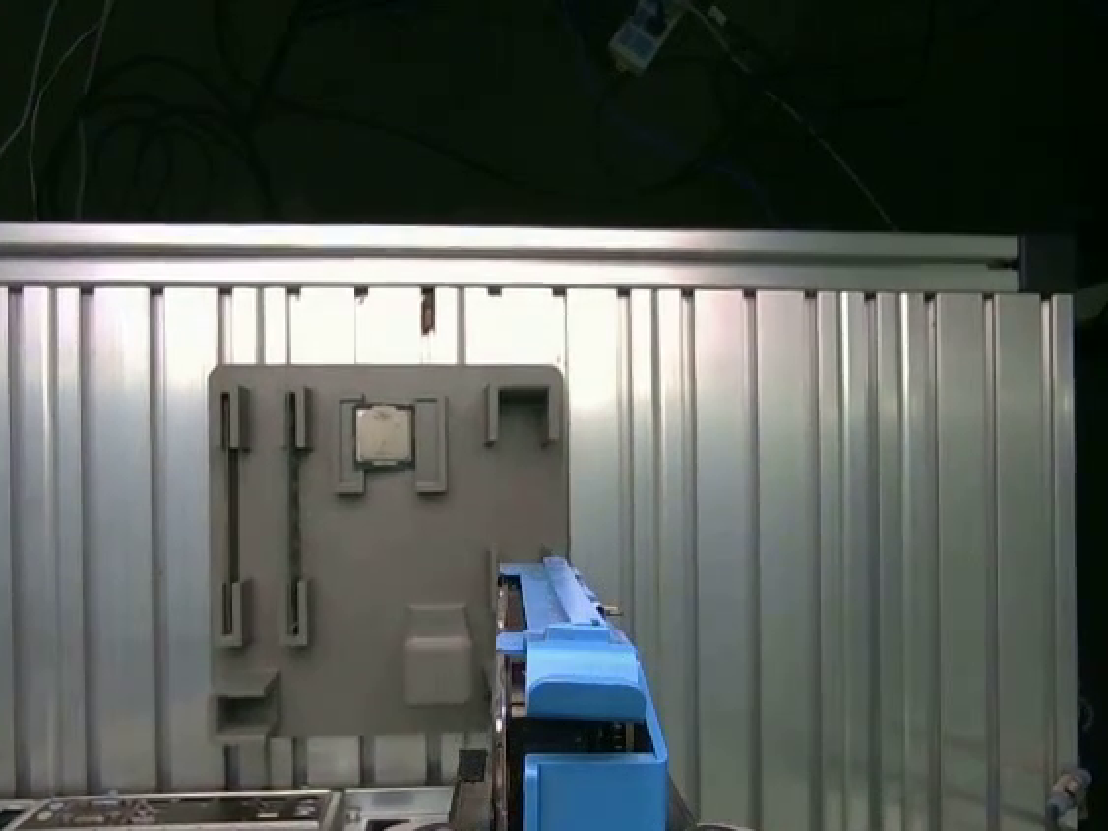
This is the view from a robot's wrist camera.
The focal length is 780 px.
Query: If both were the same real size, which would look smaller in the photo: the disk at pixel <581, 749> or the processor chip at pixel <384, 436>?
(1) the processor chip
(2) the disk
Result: 1
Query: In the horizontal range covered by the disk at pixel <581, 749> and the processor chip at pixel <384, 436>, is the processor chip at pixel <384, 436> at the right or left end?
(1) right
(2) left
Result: 2
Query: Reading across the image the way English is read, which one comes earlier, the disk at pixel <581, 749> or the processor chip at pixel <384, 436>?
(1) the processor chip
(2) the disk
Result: 1
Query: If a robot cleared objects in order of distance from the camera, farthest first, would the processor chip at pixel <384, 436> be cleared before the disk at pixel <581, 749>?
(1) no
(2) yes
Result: 2
